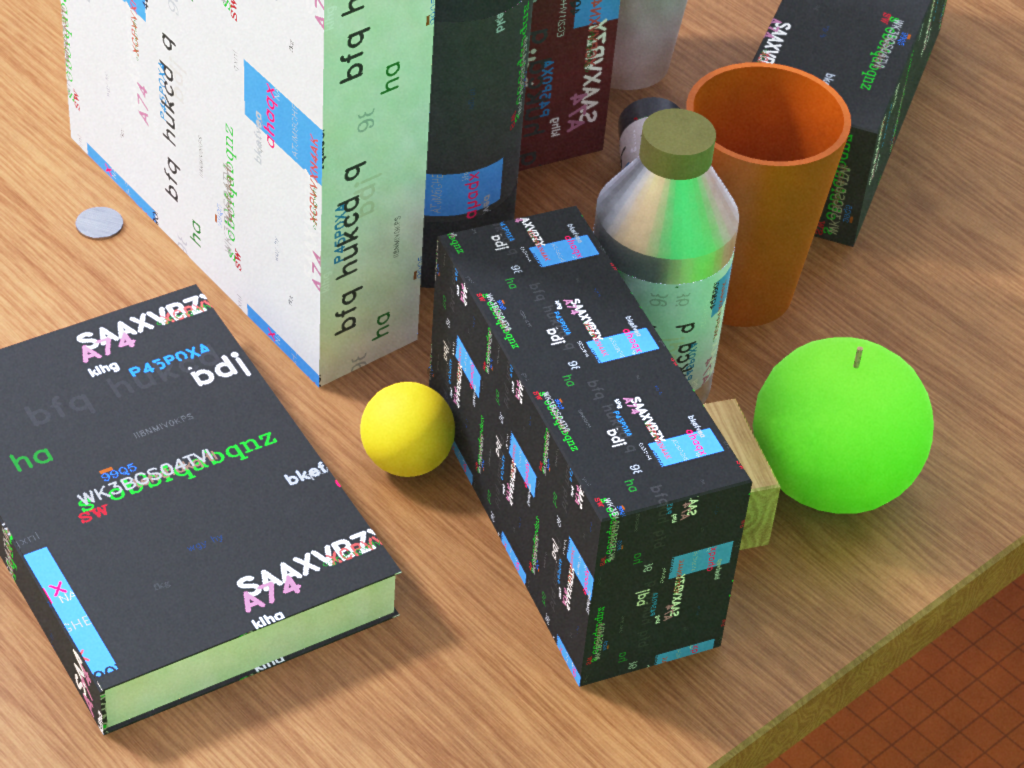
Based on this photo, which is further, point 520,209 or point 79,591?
point 520,209

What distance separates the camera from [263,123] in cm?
102.0

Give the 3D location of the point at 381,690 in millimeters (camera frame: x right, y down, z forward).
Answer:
(-51, 120, 966)

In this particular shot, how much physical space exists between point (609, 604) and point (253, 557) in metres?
0.144

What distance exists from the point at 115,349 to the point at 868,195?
0.365 meters

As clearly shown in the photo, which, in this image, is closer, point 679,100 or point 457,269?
point 457,269

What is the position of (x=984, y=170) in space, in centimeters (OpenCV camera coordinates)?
(23.3, -10.5, 122.0)

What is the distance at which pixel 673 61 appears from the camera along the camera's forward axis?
126.7cm

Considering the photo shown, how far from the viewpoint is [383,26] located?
0.966 meters

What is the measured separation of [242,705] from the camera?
37.65 inches

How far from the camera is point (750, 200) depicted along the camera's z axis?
1.065 m

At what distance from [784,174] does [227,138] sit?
0.238 m

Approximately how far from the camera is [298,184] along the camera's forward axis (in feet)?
3.335

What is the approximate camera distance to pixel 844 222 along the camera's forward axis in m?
1.163

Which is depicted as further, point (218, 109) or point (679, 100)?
point (679, 100)

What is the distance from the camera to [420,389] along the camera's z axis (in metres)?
1.031

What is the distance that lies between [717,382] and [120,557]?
0.939 ft

